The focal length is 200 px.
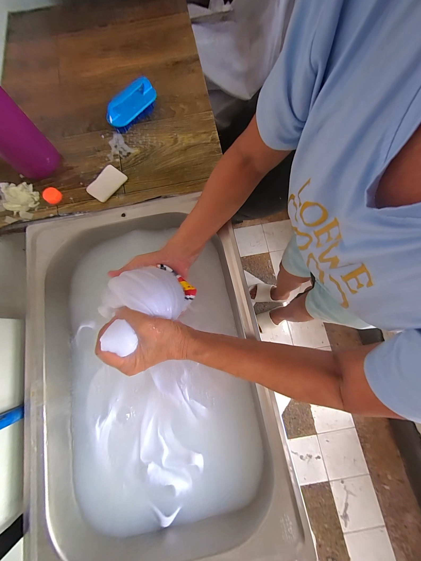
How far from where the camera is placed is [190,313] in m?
0.390

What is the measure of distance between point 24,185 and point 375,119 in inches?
22.74

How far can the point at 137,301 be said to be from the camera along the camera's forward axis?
0.245 m

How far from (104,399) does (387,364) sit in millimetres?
434

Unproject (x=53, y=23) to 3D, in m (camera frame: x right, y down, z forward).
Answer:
(-0.435, -0.712, 0.555)

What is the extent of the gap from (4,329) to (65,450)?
23.8 cm

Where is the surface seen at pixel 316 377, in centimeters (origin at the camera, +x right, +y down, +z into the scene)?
(13.1, 11.9, 24.7)

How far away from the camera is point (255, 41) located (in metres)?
0.804

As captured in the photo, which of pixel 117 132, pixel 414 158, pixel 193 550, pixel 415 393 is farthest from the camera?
pixel 117 132

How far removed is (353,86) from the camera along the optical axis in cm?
14.8

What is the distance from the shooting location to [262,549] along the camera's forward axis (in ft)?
0.935

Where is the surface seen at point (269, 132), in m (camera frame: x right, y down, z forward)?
(0.072, -0.181, 0.244)

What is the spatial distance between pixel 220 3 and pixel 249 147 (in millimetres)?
1112

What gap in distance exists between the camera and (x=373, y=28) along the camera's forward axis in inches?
4.97

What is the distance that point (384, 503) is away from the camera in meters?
0.911

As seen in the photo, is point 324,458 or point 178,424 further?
point 324,458

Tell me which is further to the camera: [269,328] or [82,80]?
[269,328]

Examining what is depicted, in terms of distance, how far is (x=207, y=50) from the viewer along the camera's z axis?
80.5 cm

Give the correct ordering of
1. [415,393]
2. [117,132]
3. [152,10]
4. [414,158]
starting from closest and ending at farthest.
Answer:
[414,158] → [415,393] → [117,132] → [152,10]

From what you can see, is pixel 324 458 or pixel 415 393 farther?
pixel 324 458

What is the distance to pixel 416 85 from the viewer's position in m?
0.121

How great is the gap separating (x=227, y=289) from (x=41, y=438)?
0.400 m

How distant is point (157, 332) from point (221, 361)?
88mm
